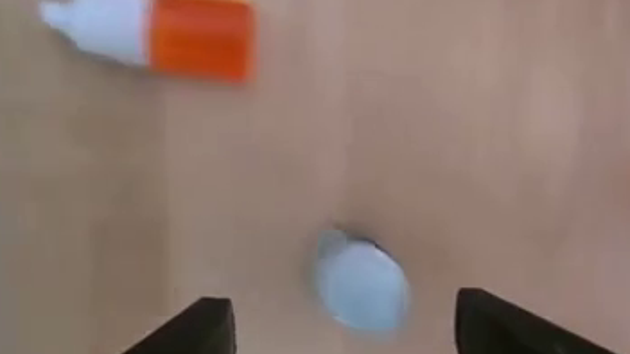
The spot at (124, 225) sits 143 mm from the camera.
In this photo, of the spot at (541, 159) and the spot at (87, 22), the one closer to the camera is the spot at (87, 22).
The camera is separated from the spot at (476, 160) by 152 mm.
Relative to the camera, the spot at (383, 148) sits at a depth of 149 mm.
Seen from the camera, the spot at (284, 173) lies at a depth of 147 mm.
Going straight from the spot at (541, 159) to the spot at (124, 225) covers 108 mm.
